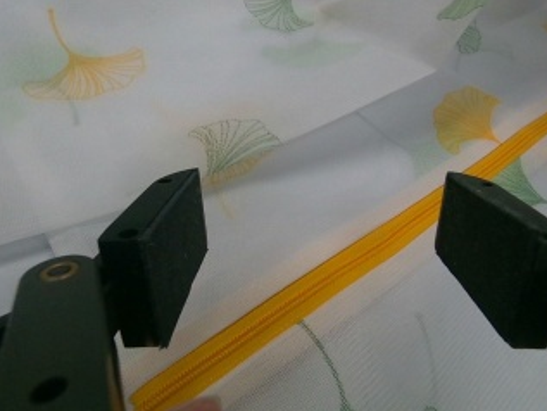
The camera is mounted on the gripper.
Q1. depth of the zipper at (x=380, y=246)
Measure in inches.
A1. Around 5.7 inches

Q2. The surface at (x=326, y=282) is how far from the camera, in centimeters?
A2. Around 13.5 centimeters

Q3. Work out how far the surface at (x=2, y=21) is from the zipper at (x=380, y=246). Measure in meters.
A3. Around 0.225 meters

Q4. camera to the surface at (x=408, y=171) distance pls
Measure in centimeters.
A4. Around 16.6 centimeters

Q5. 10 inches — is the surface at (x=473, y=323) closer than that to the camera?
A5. Yes

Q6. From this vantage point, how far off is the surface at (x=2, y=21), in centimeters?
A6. Around 20.6 centimeters

